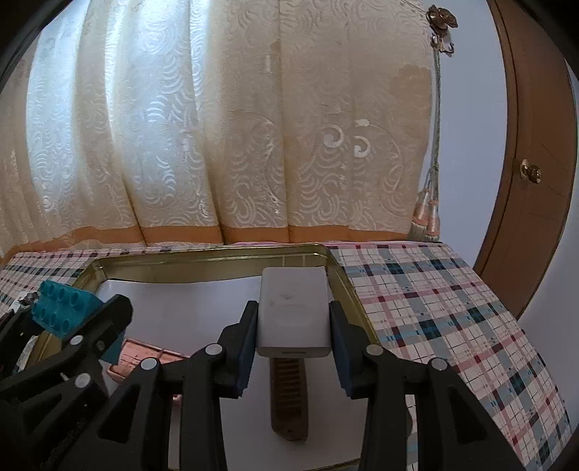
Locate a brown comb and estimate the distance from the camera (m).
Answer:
[289,395], 0.122 m

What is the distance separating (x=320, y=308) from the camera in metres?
0.108

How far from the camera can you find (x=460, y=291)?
0.771ft

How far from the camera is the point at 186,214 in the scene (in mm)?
296

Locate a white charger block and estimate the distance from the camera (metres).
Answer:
[293,312], 0.107 metres

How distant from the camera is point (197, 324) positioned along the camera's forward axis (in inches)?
7.37

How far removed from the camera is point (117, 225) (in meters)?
0.292

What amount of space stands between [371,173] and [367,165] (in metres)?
0.014

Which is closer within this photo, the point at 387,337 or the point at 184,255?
the point at 387,337

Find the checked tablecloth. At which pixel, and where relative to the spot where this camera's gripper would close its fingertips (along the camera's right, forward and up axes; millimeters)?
(434, 307), offset (164, 85, -31)

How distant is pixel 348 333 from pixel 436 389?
0.146 ft

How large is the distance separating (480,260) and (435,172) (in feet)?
1.185

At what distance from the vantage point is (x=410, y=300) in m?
0.227

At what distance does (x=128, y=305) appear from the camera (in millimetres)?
98

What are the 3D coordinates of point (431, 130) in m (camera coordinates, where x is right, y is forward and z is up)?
(0.240, 0.286, 0.205)

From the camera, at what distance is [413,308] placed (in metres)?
0.215

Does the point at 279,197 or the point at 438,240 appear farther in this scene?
the point at 438,240

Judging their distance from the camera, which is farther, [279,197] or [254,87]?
[279,197]

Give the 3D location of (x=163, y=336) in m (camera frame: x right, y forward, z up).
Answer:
(-0.118, 0.169, -0.080)

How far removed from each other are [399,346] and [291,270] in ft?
0.447

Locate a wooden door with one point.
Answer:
[535,145]
